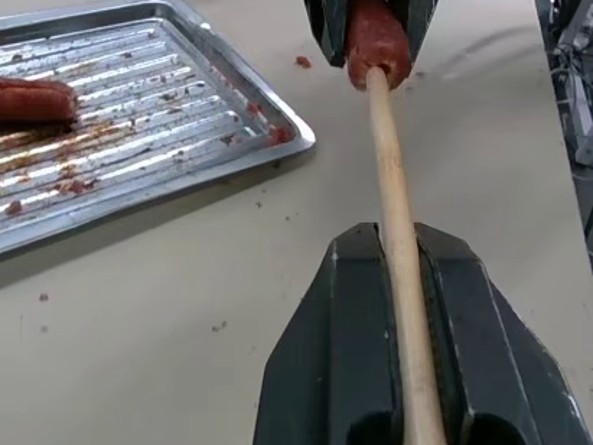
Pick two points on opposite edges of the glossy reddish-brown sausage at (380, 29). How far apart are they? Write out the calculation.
Actual size ≈ 1.4 cm
Opposite edges: (348, 31), (403, 28)
Apparent size = √((403 − 348)² + (31 − 28)²) = 55 px
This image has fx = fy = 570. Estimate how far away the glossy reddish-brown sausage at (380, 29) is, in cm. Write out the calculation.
Distance = focal length × actual size ÷ apparent size = 570 × 1.4 ÷ 55 = 14.5 cm
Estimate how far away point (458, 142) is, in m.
0.275
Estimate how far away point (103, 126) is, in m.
0.237
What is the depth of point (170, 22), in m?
0.307
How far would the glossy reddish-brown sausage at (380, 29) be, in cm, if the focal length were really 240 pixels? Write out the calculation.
Distance = focal length × actual size ÷ apparent size = 240 × 1.4 ÷ 55 = 6.1 cm
